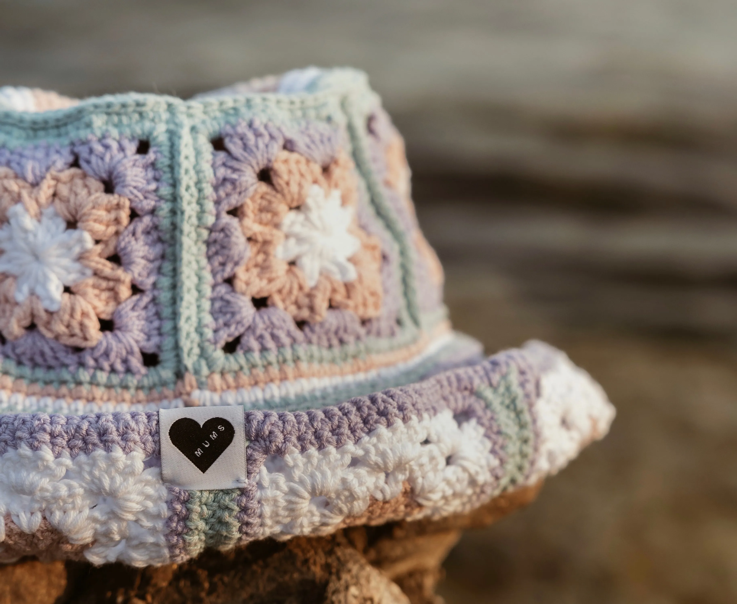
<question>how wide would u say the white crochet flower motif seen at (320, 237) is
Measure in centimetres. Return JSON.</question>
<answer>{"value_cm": 2.9}</answer>
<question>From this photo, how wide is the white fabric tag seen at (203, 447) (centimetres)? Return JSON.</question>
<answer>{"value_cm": 2.6}</answer>
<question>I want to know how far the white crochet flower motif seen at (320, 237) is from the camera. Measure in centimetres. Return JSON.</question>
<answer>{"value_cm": 34.5}</answer>
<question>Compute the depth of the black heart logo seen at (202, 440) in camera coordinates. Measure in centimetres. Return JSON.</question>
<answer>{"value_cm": 31.0}</answer>
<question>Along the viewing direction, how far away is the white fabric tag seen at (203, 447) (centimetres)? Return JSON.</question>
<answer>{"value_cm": 30.9}</answer>
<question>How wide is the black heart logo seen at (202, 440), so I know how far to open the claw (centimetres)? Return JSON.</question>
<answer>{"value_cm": 1.8}</answer>
